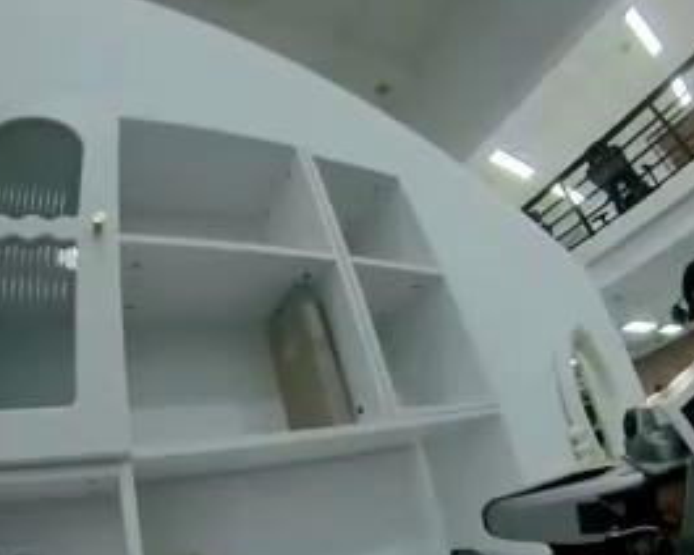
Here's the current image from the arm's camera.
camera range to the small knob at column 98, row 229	1.6 feet
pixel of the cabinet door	column 6, row 291
